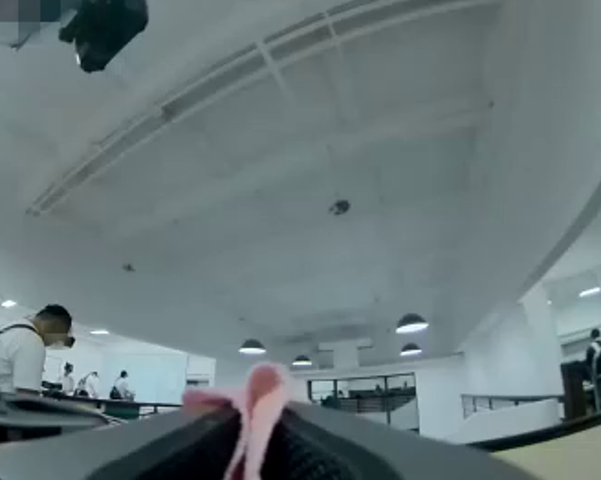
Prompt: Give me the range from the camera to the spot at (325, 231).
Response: 411.1 centimeters or so.

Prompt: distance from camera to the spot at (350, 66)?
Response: It's roughly 221.4 centimeters from the lens.

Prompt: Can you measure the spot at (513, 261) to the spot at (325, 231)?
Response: Close to 245.5 centimeters.

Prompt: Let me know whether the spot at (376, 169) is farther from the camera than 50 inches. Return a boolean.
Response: True

